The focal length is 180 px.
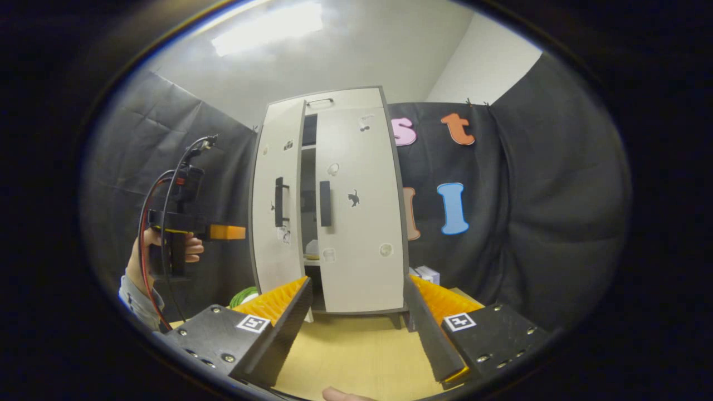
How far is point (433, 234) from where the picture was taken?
2.913ft

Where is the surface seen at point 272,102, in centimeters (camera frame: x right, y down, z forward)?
(-39.5, -53.2, 62.9)

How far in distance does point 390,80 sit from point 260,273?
2391mm

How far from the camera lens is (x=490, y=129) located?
86.8cm

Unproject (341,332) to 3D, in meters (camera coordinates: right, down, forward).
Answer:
(-0.057, 0.516, 0.481)

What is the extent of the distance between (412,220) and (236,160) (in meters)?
1.277

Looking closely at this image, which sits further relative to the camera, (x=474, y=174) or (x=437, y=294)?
(x=474, y=174)

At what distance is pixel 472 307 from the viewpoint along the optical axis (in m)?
0.078

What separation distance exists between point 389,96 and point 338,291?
2.495 metres

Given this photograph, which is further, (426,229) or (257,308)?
(426,229)

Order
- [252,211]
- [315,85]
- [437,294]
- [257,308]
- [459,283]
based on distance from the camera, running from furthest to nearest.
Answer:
1. [315,85]
2. [459,283]
3. [252,211]
4. [437,294]
5. [257,308]

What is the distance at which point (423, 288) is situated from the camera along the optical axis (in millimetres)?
117

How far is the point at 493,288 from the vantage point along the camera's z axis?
796 mm

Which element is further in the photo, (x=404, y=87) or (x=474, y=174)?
(x=404, y=87)

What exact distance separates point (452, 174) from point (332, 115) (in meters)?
0.729

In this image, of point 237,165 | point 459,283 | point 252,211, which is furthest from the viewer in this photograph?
point 237,165

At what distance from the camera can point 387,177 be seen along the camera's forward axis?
53.2 centimetres

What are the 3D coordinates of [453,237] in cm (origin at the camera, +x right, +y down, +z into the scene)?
(52.7, 20.5, 86.9)

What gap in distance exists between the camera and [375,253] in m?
0.500

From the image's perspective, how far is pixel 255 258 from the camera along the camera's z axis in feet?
1.712

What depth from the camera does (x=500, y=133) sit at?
0.833 meters

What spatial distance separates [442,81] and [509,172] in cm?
163.2

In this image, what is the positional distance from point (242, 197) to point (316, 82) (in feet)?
5.433
